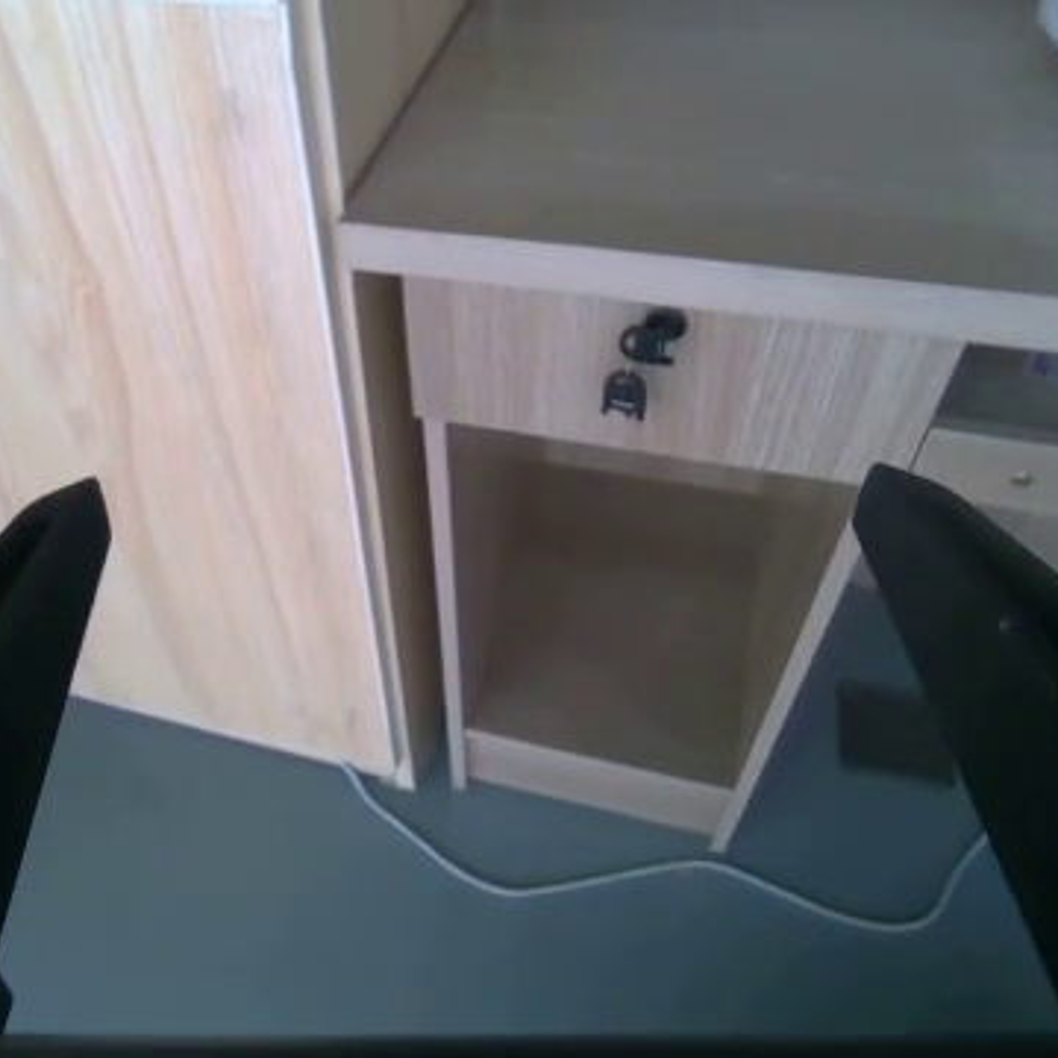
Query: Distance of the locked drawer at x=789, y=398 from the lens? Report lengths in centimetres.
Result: 53.3 cm
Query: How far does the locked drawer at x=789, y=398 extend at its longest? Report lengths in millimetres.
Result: 286 mm
